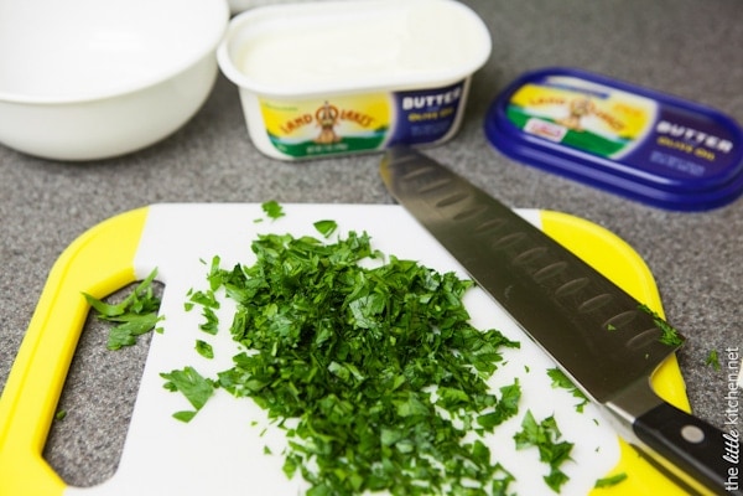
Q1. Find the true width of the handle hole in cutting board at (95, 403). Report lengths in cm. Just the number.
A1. 2.6

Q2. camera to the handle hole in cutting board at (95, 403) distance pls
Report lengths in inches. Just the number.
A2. 16.9

